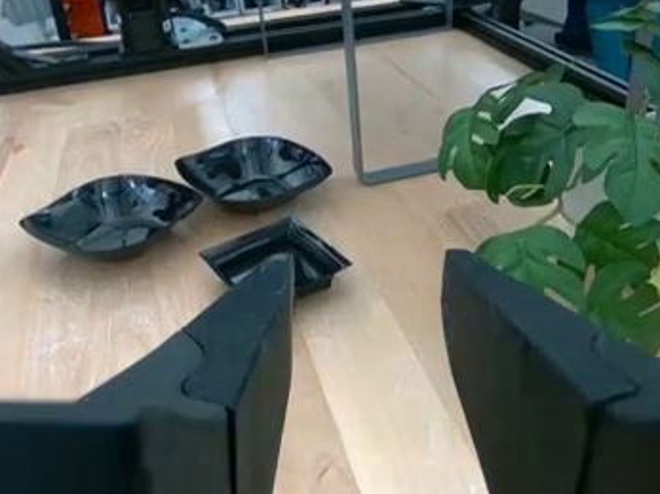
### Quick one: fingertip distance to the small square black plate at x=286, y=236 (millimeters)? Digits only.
252

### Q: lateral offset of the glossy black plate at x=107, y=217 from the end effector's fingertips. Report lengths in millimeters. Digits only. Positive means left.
+132

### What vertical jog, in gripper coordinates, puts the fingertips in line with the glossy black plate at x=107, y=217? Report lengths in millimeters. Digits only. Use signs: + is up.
-104

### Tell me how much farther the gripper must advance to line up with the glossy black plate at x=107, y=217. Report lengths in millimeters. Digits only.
249

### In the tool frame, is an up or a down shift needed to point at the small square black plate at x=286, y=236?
down

